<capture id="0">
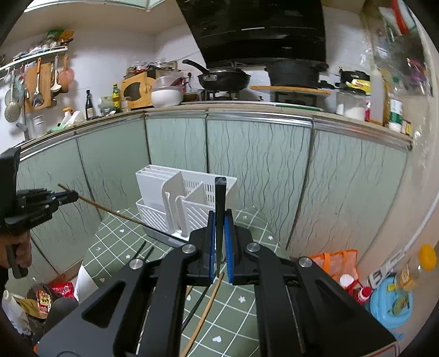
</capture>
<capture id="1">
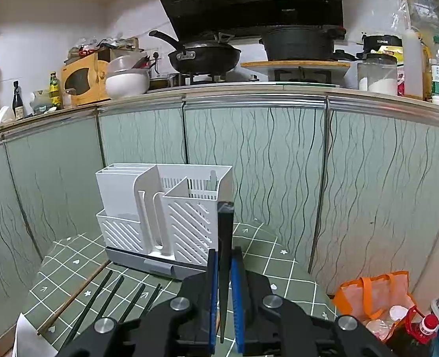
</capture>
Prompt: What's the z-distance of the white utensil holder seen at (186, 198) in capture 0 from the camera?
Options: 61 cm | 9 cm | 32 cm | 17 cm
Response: 32 cm

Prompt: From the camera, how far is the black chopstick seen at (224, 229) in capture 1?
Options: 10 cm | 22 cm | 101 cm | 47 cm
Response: 10 cm

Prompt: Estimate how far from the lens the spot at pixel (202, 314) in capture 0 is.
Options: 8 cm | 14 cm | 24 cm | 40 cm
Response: 24 cm

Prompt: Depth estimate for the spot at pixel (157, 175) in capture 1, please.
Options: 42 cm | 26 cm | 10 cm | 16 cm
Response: 42 cm

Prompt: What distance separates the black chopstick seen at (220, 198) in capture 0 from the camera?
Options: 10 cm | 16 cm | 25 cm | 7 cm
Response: 10 cm

